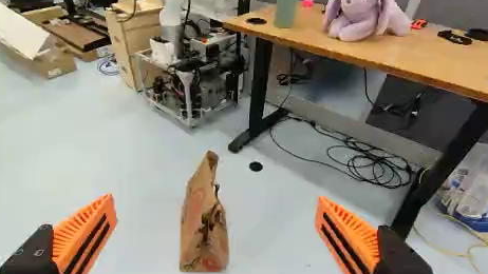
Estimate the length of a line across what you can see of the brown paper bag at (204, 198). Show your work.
Actual size ≈ 42.8 cm
Edge pixels: (204, 157), (204, 271)
Apparent size = 271 - 157 = 114 px
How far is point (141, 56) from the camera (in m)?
1.522
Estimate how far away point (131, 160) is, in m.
1.420
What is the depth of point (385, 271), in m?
0.112
